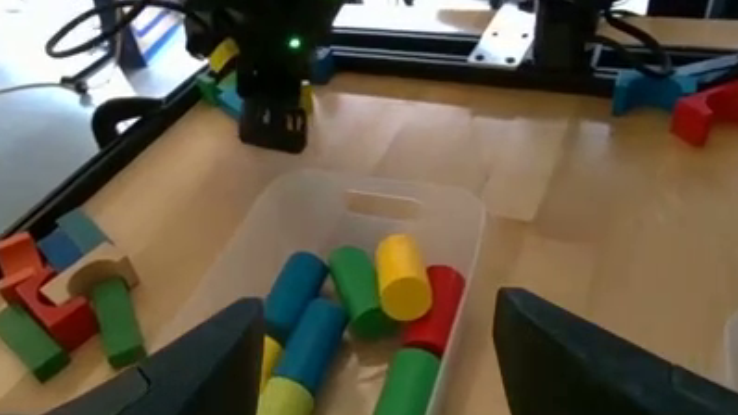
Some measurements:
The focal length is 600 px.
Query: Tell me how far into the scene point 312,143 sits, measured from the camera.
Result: ~23 inches
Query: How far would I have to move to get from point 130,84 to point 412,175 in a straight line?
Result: ~101 inches
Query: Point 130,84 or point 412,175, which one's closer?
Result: Point 412,175
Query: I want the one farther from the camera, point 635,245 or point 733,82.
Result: Point 733,82
